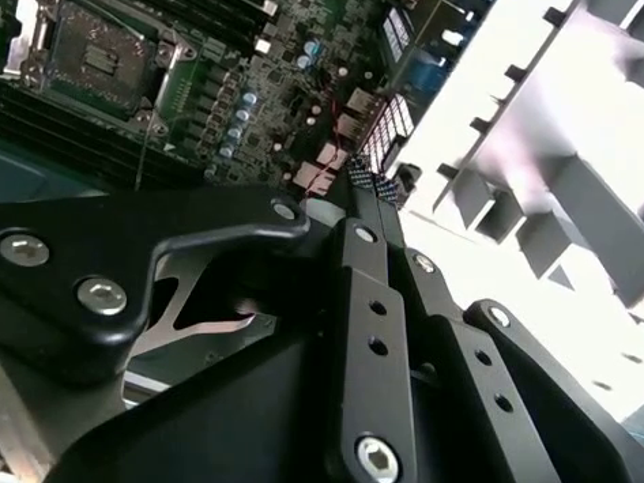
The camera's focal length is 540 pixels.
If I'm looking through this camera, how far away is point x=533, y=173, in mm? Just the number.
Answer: 382
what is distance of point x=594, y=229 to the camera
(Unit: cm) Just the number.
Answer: 32.8
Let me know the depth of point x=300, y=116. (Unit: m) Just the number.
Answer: 0.346
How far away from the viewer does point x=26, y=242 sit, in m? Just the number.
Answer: 0.075
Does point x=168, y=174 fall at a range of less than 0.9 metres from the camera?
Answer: yes
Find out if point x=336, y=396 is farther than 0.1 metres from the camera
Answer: no
